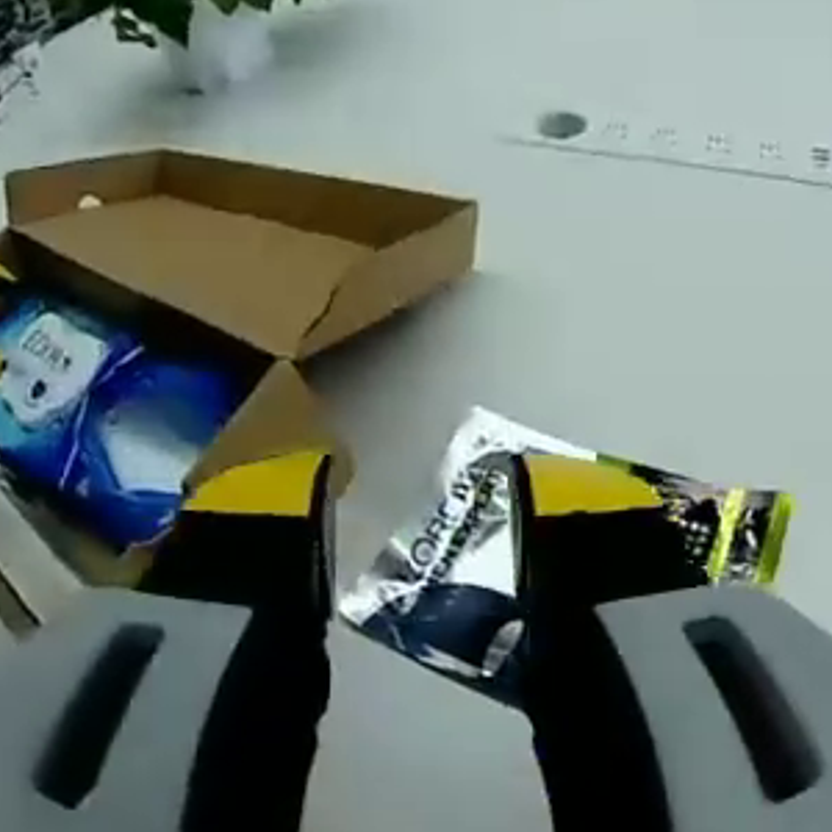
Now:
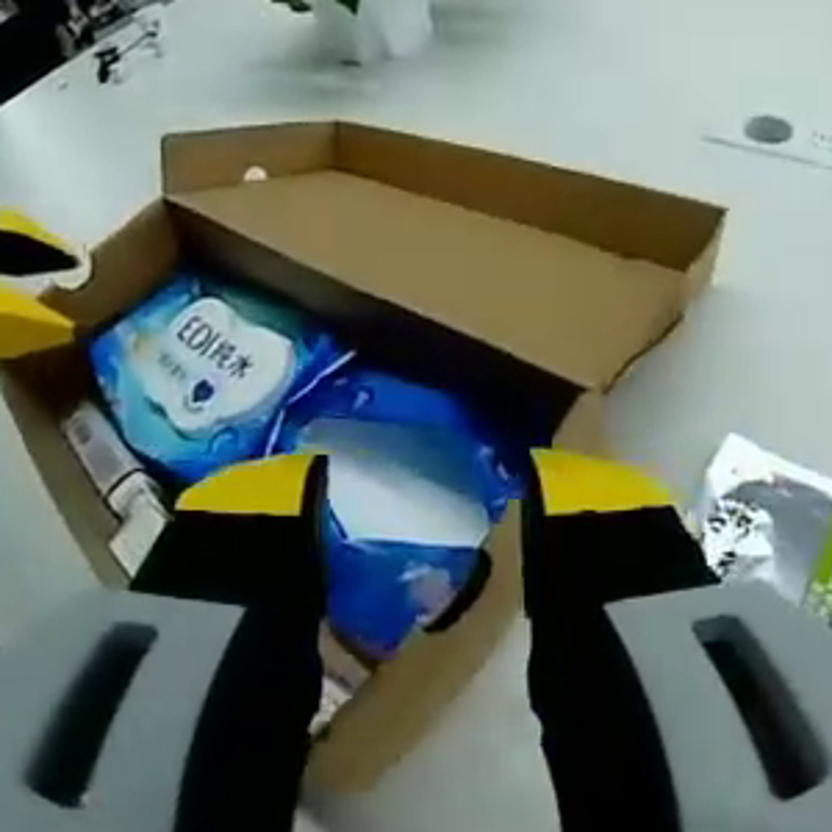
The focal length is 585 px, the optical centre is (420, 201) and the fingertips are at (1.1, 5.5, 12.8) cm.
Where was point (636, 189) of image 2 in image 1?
[396, 190]
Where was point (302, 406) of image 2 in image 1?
[104, 392]
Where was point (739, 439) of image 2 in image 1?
[484, 411]
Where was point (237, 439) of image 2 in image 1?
[62, 426]
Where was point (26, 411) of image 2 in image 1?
out of view
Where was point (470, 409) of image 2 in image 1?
[224, 384]
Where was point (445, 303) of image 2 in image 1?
[201, 298]
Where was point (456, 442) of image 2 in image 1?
[212, 411]
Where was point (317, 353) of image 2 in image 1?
[114, 348]
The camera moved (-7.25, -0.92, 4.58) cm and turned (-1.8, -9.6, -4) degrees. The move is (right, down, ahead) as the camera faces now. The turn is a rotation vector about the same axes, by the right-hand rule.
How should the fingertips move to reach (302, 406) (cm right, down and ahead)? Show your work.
Same point in image 1: (104, 392)
Lens distortion: too large to triangulate
Depth ≈ 24.1 cm
Right of the camera ≈ -5.1 cm
Down from the camera ≈ 9.0 cm
Offset = (right, down, depth) − fingertips = (-5.1, 9.0, 24.1) − (1.1, 5.5, 12.8) = (-6.2, 3.5, 11.3) cm
Between the fingers? no
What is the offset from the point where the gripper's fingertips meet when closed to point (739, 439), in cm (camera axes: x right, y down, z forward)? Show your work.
Same point in image 1: (484, 411)
Lens distortion: too large to triangulate
Depth ≈ 22.1 cm
Right of the camera ≈ 14.5 cm
Down from the camera ≈ 10.8 cm
Offset = (right, down, depth) − fingertips = (14.5, 10.8, 22.1) − (1.1, 5.5, 12.8) = (13.4, 5.3, 9.3) cm
Between the fingers? no
